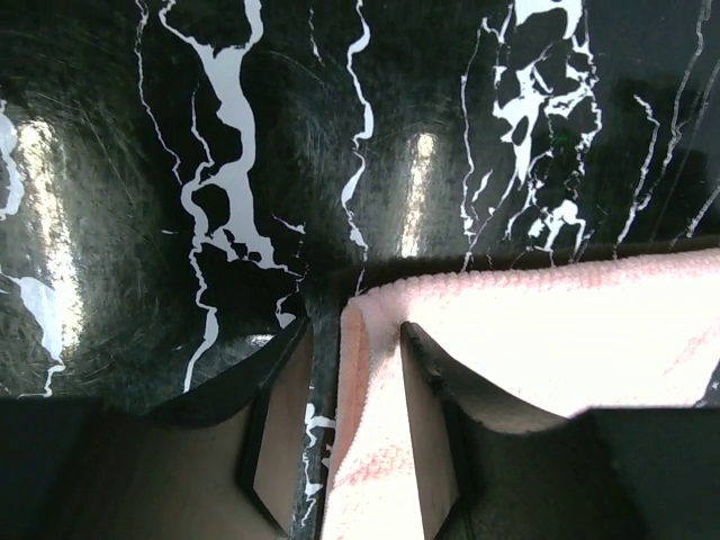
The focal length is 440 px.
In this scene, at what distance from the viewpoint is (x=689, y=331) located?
0.233 metres

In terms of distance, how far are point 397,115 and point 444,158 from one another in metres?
0.023

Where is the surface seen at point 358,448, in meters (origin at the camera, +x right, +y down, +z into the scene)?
(-0.001, 0.069, 0.172)

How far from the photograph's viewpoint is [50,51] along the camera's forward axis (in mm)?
96

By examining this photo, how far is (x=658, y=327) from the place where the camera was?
21.9 cm

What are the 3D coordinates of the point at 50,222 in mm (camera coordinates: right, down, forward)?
(-79, -13, 110)

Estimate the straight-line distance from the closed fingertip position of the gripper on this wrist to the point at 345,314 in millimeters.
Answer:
8

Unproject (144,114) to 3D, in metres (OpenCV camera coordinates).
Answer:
(-0.054, -0.040, 0.108)

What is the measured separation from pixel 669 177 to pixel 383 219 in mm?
140

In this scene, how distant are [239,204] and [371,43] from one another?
0.059m

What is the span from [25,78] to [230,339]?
0.284 feet

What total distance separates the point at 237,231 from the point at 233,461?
0.082 metres

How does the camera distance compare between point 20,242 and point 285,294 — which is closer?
point 20,242

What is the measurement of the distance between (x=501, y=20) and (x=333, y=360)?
0.126 metres

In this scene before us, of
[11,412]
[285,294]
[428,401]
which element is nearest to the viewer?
[11,412]

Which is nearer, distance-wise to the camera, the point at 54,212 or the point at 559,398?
the point at 54,212

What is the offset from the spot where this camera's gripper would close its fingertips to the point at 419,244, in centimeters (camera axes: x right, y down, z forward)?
(2.2, -3.0, 0.8)

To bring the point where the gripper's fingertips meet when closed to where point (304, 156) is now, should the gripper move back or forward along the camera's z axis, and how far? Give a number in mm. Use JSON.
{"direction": "back", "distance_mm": 21}

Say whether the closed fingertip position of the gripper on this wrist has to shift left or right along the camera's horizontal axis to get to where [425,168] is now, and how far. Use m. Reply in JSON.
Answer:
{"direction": "right", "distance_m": 0.023}

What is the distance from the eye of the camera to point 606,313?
19.7cm

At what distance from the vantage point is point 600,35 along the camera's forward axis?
14.8cm

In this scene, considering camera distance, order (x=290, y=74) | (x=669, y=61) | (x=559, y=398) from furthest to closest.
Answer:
(x=559, y=398) > (x=669, y=61) > (x=290, y=74)

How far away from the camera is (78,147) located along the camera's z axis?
0.348ft

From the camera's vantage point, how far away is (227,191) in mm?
124

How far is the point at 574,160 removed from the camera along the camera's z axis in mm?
168

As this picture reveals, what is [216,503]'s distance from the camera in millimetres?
61

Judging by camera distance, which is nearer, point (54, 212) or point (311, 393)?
point (54, 212)
